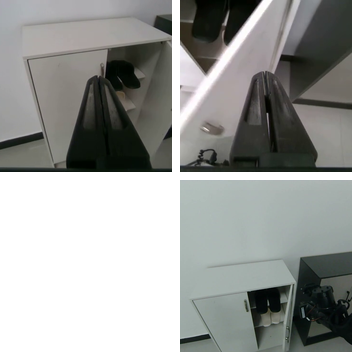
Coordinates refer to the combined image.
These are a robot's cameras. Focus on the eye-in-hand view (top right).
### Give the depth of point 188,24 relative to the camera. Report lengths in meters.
0.481

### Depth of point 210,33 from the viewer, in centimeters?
42.9

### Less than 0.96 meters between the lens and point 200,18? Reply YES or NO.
YES

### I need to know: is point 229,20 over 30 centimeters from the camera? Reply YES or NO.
YES

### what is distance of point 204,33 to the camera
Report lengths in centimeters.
43.1

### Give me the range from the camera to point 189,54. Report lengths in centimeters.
52.7

